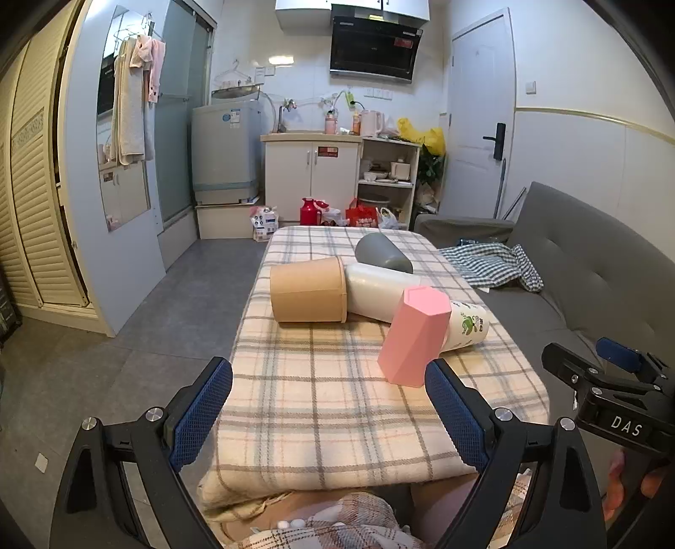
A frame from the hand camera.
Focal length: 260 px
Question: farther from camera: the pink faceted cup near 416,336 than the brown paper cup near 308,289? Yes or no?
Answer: No.

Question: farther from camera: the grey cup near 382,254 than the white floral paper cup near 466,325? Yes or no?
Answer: Yes.

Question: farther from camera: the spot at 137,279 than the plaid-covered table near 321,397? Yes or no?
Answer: Yes.

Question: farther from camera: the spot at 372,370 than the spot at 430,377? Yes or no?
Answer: Yes.

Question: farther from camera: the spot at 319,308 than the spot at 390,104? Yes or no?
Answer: No.

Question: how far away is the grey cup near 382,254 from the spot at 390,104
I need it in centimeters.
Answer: 215.3 cm.

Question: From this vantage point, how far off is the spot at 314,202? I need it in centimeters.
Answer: 162.3 cm.

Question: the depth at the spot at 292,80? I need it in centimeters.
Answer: 167.3 cm.

